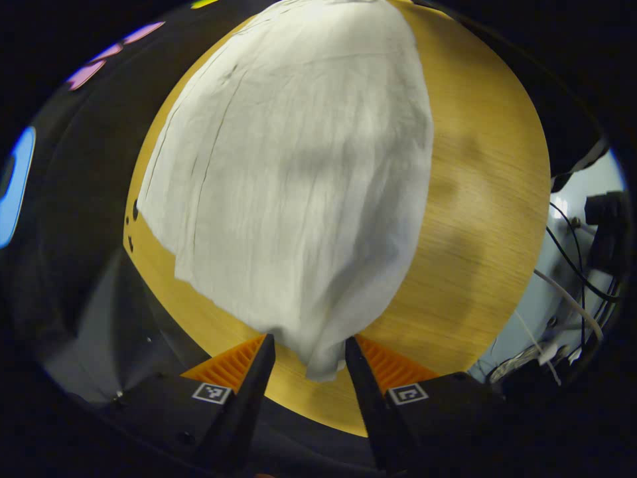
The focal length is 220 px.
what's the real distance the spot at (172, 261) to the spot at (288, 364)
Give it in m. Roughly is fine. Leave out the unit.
0.23

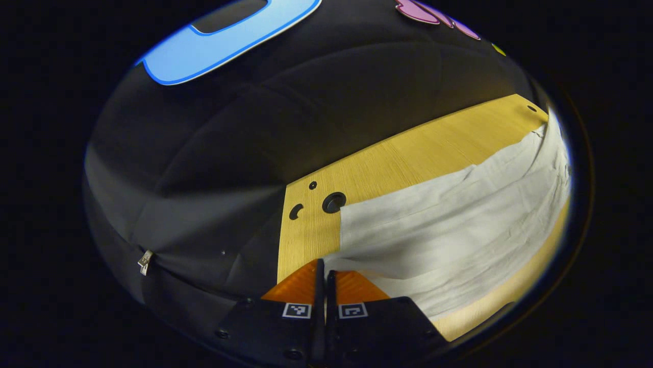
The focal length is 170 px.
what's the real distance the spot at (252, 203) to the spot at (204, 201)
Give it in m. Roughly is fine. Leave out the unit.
0.14

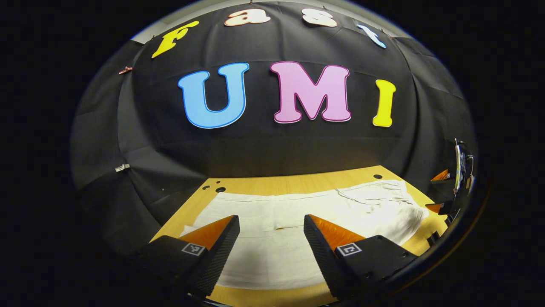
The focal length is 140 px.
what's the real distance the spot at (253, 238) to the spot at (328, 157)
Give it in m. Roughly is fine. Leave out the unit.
0.52

